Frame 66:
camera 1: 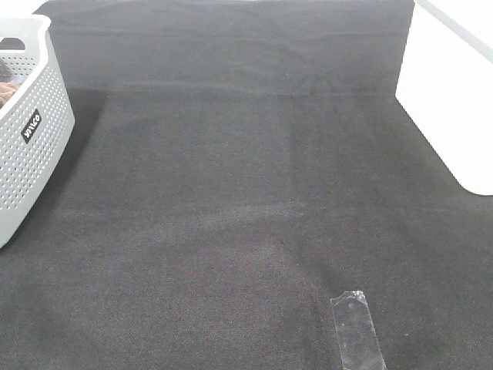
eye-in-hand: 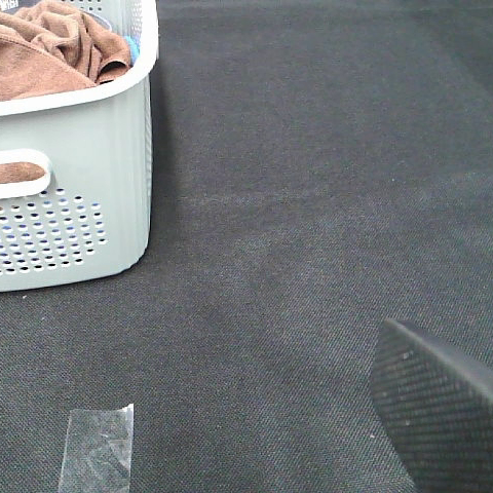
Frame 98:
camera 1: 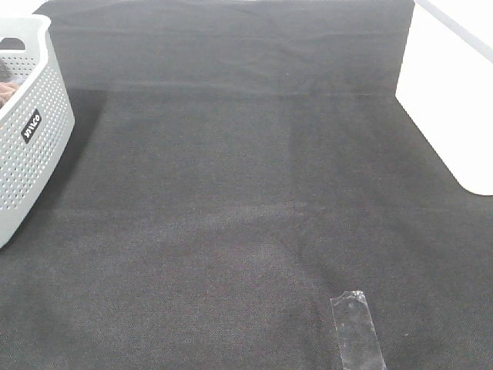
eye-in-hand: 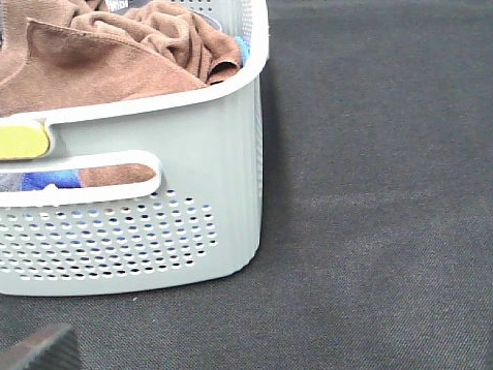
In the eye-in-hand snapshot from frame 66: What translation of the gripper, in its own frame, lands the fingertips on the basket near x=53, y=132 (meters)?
The move that takes the tool tip to the basket near x=53, y=132, in its own frame, is 0.065 m left, 0.019 m up and 0.182 m forward.
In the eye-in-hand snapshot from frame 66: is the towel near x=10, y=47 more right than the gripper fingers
no
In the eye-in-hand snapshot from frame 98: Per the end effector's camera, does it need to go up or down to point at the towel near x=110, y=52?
To point straight at the towel near x=110, y=52, the robot's hand shifts in its camera picture up.
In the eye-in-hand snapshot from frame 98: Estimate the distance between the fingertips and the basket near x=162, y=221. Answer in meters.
Distance from the claw tips to the basket near x=162, y=221 is estimated at 0.240 m.
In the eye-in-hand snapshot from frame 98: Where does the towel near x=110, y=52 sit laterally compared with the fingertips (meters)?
For the fingers to line up with the towel near x=110, y=52, the hand should shift 0.148 m left.
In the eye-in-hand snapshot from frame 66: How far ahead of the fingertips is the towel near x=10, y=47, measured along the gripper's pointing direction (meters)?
The axial distance from the jaws to the towel near x=10, y=47 is 0.382 m.
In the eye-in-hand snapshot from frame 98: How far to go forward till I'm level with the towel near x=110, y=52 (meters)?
Along the gripper's pointing direction, the towel near x=110, y=52 lies ahead of the fingertips by 0.383 m.
